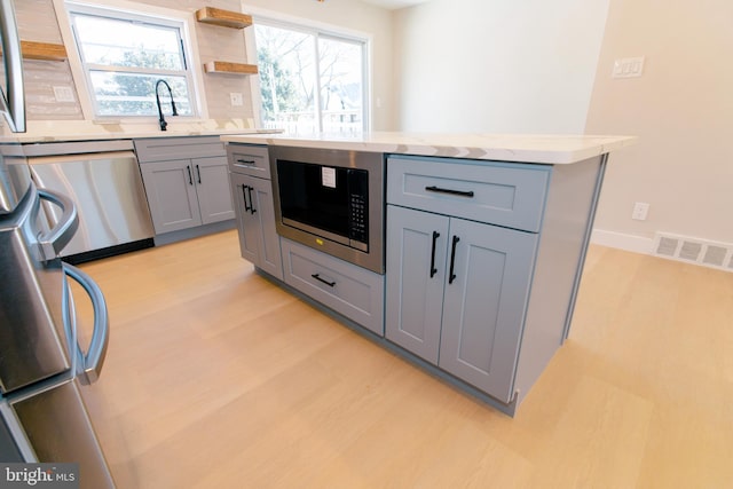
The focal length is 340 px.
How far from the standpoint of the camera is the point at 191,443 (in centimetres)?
115

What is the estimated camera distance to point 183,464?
1076 millimetres

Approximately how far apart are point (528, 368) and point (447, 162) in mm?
809

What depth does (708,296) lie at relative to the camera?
203 centimetres

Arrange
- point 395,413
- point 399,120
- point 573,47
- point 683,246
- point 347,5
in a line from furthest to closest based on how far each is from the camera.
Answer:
point 399,120, point 347,5, point 573,47, point 683,246, point 395,413

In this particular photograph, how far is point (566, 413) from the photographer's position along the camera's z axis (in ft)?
4.07

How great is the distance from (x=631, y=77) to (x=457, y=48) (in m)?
2.07

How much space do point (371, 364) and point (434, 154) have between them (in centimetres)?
94

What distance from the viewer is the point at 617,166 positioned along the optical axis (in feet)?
8.75

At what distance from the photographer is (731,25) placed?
2.10 metres

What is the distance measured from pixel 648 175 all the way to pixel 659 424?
82.0 inches

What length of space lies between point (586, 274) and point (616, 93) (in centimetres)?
141

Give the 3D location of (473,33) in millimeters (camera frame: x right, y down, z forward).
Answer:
(1205, -2371, 3812)

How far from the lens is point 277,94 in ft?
12.8

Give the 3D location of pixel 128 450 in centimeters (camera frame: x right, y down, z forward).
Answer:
(-78, 68, 112)

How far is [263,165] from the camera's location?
1.85m

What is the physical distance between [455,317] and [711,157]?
243cm

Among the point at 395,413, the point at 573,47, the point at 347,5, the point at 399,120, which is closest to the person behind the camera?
the point at 395,413

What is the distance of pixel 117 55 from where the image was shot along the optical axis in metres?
2.81

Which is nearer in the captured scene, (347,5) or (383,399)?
(383,399)

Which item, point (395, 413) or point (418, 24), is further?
point (418, 24)

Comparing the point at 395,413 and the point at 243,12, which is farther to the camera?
the point at 243,12

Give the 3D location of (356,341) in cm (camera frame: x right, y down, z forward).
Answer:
(-5, 48, 166)
